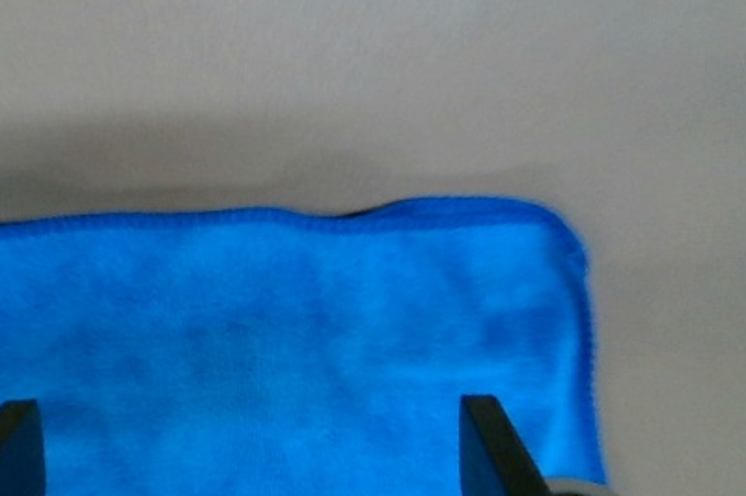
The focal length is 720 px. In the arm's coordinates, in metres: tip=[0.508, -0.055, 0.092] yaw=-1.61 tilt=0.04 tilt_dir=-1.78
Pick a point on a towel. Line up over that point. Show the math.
Towel: at (250, 375)
Going straight down, the gripper lands at: (255, 297)
Gap right in the image ≈ -0.002 m
Gap up in the image ≈ -0.028 m
Image right, in the arm's axes = (cos(yaw), sin(yaw)) = (cos(-1.61), sin(-1.61)) = (-0.039, -0.999)
Image up, in the arm's axes = (-sin(yaw), cos(yaw)) = (0.999, -0.039)
Move = gap right · image right + gap up · image up = -0.002 · (-0.039, -0.999) + (-0.028) · (0.999, -0.039) = (-0.028, 0.003) m
Target = tip + move = (0.508, -0.055) + (-0.028, 0.003) = (0.480, -0.052) m
Length of the move = √((-0.028)² + 0.003²) = 0.028 m
Lined up before moving (within 0.02 m)? 0.028 ≥ 0.02, so no
